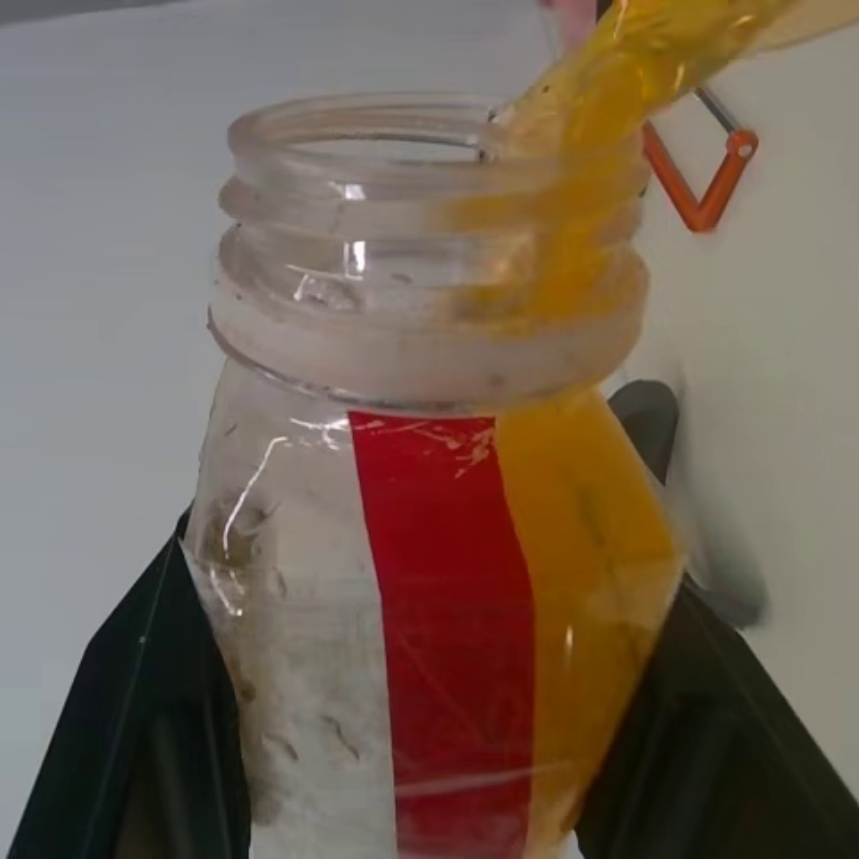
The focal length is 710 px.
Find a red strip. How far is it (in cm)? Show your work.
Location: (437, 698)
Edges: (386, 641), (532, 624)
Size in pixels = √((532 − 386)² + (641 − 624)²) = 147 px
True size ≈ 1.3 cm
Distance from the camera = focal length × true size ÷ size in pixels = 710 × 1.3 ÷ 147 = 6.3 cm
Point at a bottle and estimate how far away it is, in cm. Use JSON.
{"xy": [500, 598], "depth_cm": 6.0}
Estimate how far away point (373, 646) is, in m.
0.06
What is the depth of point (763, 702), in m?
0.06
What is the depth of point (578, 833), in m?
0.07
